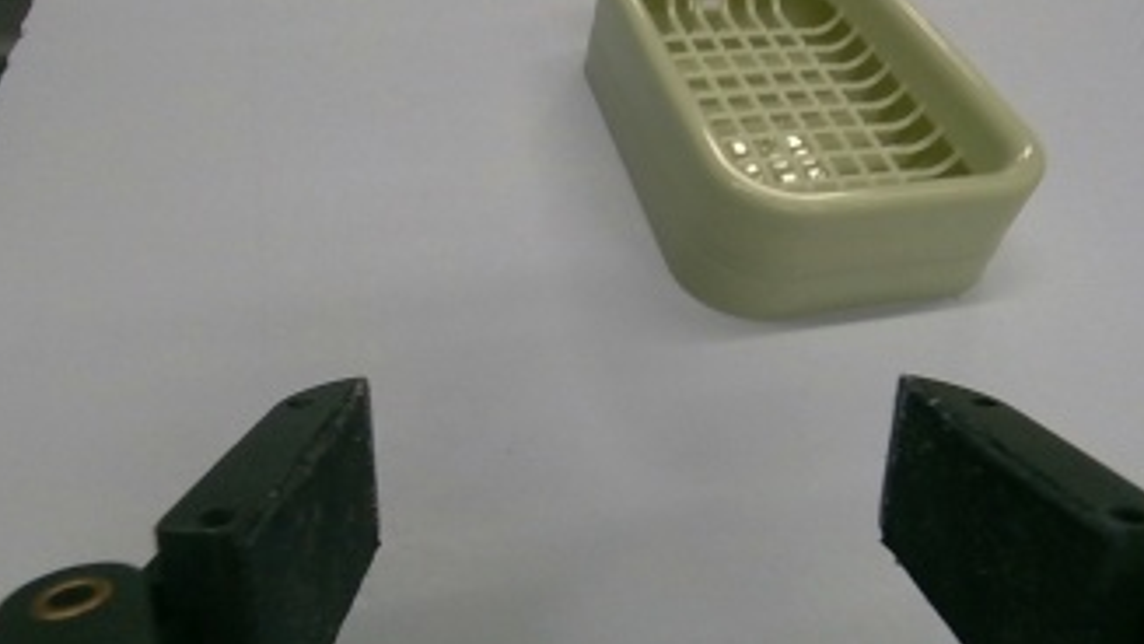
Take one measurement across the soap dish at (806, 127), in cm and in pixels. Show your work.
Real span ≈ 10.2 cm
Edges: (613, 140), (1033, 140)
Span in pixels = 1033 − 613 = 420 px
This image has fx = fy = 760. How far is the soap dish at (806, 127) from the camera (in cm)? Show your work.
Distance = focal length × real span / span in pixels = 760 × 10.2 / 420 = 18.5 cm
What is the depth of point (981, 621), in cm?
8.2
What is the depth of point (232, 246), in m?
0.185
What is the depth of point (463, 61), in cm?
23.8
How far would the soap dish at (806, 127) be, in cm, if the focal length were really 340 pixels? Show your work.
Distance = focal length × real span / span in pixels = 340 × 10.2 / 420 = 8.3 cm
